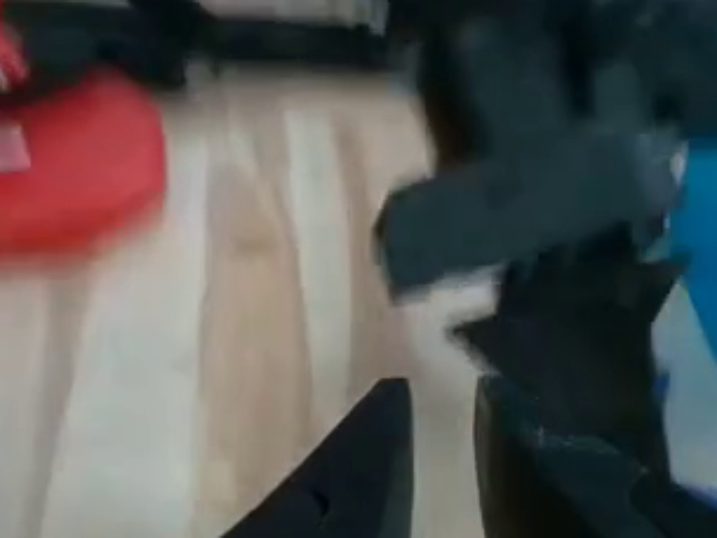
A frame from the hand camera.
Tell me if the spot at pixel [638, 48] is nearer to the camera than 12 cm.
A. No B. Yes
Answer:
A
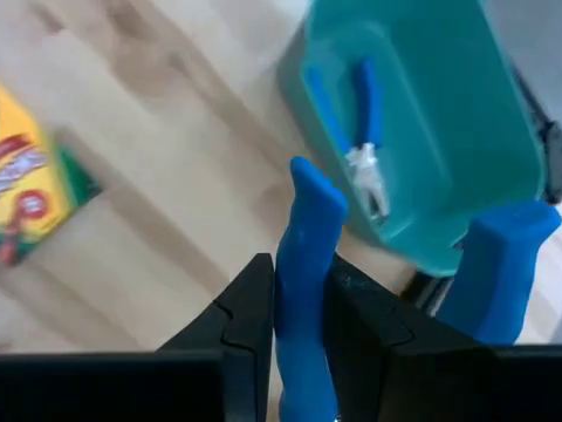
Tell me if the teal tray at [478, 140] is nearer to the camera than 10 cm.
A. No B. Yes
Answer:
A
